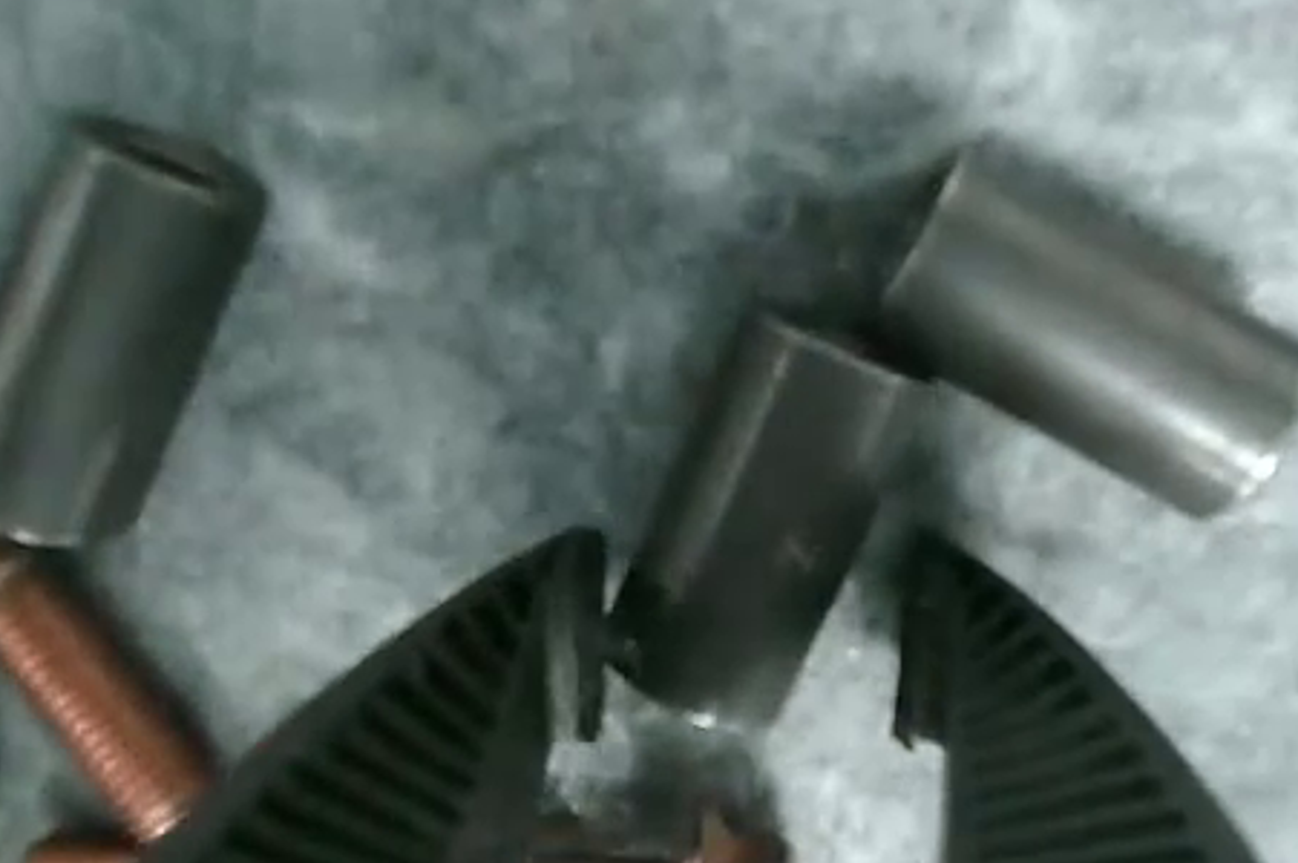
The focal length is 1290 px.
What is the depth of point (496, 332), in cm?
11.7
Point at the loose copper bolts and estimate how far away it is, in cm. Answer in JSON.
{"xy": [53, 677], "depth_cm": 11.8}
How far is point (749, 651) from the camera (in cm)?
10.7
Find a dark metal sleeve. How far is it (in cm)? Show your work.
Location: (764, 484)
Opposite edges: (670, 706), (846, 347)
Size in the image = √((846 − 670)² + (706 − 347)²) = 400 px
Real size ≈ 3.4 cm
Distance from the camera = focal length × real size / size in the image = 1290 × 3.4 / 400 = 11.0 cm
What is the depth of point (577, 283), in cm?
11.6
